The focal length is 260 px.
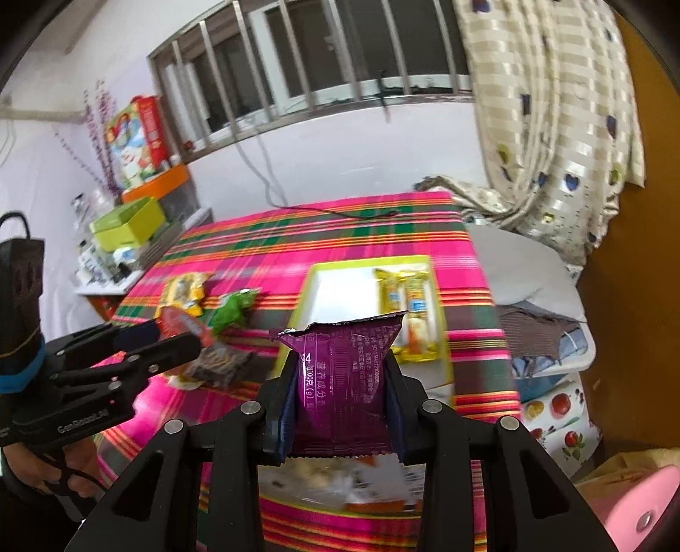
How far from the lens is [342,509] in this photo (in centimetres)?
13.5

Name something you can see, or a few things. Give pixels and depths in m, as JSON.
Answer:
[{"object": "dark packet", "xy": [221, 364], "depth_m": 0.258}, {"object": "lime-rimmed white tray", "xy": [335, 289], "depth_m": 0.348}, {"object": "purple snack packet", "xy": [349, 382], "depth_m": 0.093}]

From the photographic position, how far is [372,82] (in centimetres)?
59.1

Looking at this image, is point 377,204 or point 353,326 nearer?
point 353,326

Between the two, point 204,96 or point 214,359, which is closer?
point 214,359

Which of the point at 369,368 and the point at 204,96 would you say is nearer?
the point at 369,368

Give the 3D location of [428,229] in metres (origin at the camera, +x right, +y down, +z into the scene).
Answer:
(0.154, -0.104, 0.426)

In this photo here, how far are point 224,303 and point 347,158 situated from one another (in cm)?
58.6

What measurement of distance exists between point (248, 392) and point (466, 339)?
240 mm

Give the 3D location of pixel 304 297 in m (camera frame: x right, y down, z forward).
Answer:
(-0.042, 0.010, 0.314)

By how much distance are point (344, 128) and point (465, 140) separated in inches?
13.71

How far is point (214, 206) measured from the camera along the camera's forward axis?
92.5 centimetres

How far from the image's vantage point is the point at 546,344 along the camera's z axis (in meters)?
0.439

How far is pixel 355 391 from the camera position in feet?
0.301

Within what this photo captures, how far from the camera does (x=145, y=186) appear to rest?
2.178 ft

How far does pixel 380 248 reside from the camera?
16.06 inches

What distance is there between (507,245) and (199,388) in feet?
2.437

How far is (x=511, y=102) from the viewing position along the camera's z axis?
0.404 m
